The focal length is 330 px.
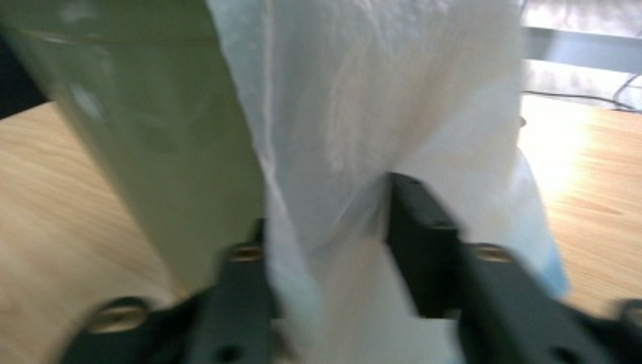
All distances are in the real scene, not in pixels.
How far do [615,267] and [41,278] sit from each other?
0.401 m

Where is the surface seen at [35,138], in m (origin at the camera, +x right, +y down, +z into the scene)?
(-0.327, -0.049, 0.375)

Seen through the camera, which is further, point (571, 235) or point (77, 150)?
point (77, 150)

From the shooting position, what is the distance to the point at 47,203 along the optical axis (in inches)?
11.37

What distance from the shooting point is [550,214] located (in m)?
0.269

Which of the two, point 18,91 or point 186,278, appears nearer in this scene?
point 186,278

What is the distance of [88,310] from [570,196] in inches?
14.98

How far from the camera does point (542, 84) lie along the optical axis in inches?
76.94

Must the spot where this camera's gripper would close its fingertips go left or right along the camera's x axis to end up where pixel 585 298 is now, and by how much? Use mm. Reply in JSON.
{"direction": "right", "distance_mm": 162}

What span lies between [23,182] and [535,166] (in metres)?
0.494

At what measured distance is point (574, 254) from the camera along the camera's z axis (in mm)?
237

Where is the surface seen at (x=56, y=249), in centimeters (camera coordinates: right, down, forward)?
(-20.0, 5.2, 24.9)

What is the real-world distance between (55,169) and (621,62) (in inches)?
78.97

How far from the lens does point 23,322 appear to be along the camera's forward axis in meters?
0.204

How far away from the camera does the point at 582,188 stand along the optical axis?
0.293m

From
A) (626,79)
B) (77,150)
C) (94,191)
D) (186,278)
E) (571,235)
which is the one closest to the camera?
(186,278)

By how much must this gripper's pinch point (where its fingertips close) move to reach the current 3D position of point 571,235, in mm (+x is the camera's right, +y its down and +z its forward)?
(184, 35, 138)

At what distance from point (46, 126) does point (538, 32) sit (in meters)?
1.858

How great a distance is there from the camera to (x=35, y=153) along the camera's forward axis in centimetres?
35.1

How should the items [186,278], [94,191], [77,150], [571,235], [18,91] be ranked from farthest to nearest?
[18,91] > [77,150] > [94,191] > [571,235] > [186,278]

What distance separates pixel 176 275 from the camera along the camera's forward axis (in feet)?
0.648

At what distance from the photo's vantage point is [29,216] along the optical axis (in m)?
0.277

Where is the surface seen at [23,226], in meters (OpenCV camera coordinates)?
(-0.243, 0.037, 0.268)

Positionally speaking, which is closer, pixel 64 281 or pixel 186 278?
pixel 186 278

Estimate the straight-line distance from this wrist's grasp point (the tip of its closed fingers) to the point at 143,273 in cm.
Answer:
18.7

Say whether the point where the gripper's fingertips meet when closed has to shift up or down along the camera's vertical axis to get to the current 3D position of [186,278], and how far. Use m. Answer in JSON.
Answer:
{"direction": "down", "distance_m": 0.050}

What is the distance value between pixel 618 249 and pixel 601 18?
384.2cm
